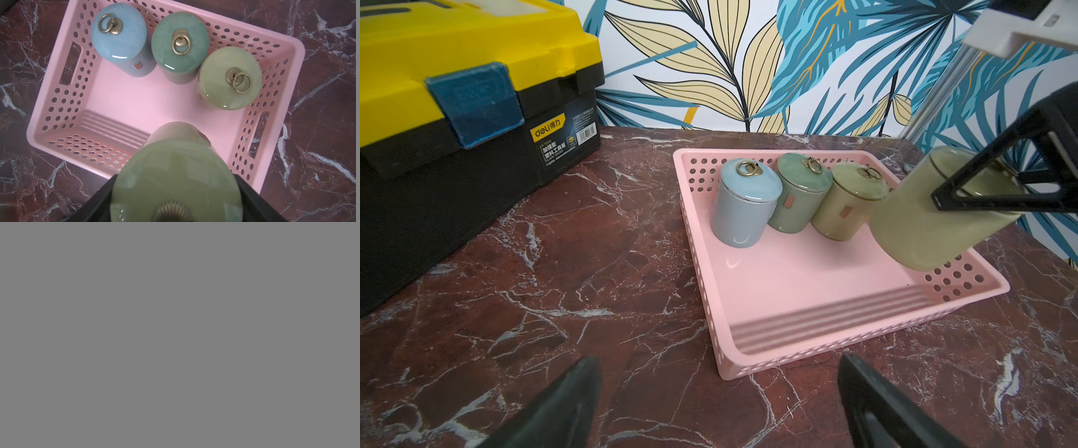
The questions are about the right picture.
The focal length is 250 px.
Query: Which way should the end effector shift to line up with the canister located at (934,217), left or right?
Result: right
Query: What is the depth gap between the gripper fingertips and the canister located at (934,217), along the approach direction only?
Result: 13.1 cm
